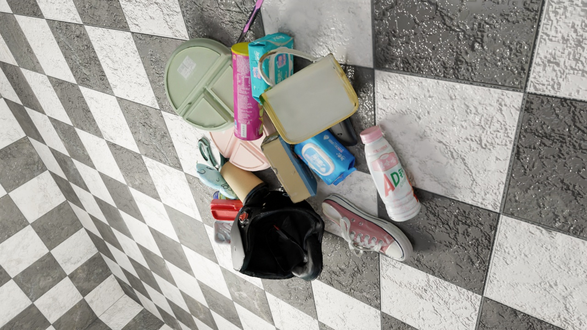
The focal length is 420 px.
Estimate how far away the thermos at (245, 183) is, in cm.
118.5
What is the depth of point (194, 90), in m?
0.997
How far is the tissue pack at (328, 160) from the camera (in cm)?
93.8
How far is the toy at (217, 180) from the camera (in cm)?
122.6
